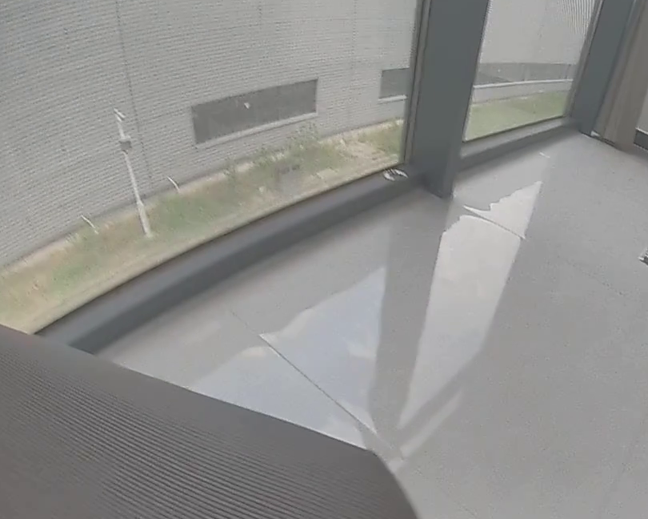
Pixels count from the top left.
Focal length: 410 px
farther from lens, the spot at pixel (x=226, y=436) or the spot at pixel (x=545, y=388) = the spot at pixel (x=545, y=388)
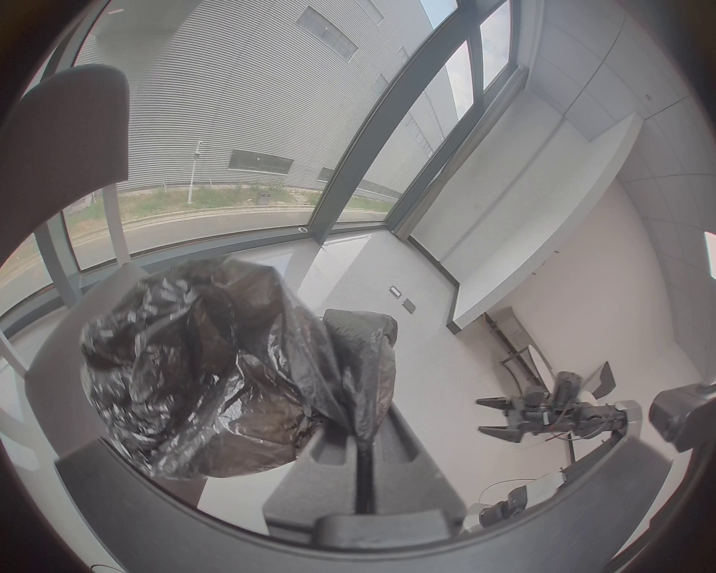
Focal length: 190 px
farther from lens, the spot at pixel (x=494, y=172) or the spot at pixel (x=346, y=174) = the spot at pixel (x=494, y=172)
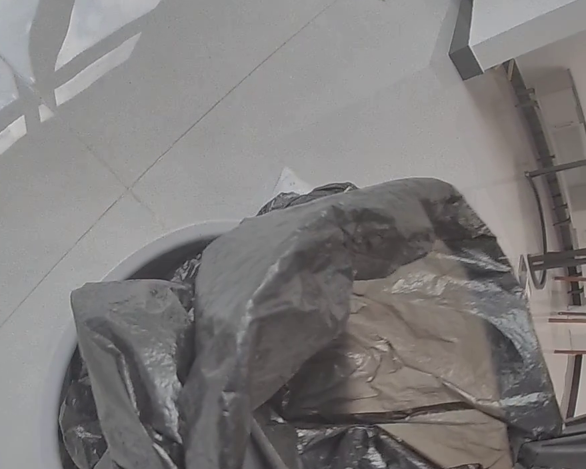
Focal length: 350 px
farther from lens, the spot at pixel (x=49, y=61) or the spot at pixel (x=255, y=189) = the spot at pixel (x=255, y=189)
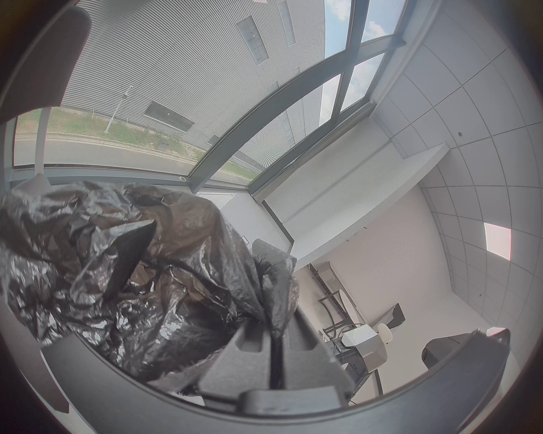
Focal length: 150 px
farther from lens, the spot at pixel (x=299, y=90) or the spot at pixel (x=306, y=107) = the spot at pixel (x=306, y=107)
